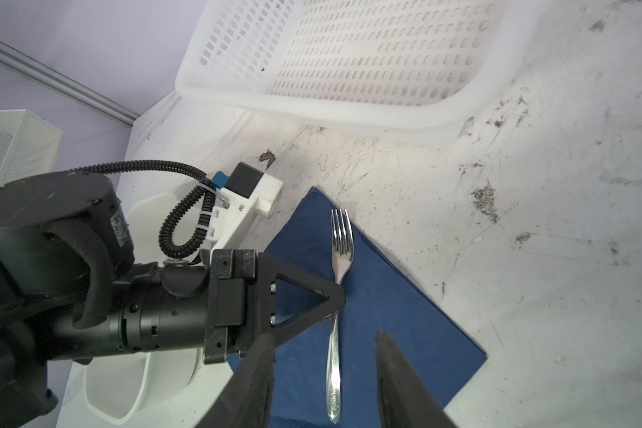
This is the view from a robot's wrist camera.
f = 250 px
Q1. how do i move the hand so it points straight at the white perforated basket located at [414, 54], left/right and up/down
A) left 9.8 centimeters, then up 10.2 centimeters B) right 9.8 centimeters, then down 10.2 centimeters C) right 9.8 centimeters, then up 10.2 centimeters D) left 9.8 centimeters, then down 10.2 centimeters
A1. C

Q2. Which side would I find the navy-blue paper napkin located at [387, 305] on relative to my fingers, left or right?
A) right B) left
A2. A

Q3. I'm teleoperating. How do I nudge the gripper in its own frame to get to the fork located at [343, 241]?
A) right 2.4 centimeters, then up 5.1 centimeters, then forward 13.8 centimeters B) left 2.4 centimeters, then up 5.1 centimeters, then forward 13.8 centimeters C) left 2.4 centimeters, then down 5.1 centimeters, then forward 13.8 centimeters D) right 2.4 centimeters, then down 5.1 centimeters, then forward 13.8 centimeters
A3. D

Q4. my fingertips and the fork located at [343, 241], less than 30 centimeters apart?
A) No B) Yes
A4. B

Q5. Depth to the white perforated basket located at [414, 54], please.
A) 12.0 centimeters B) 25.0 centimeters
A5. B

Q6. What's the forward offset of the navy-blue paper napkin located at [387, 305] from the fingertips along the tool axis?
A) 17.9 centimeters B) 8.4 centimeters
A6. B

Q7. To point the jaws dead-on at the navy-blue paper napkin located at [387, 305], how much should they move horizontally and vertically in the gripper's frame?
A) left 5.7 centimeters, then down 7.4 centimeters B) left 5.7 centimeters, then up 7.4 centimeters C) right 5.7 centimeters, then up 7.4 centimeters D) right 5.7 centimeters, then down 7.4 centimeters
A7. D

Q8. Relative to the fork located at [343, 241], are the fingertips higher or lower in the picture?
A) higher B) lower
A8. B

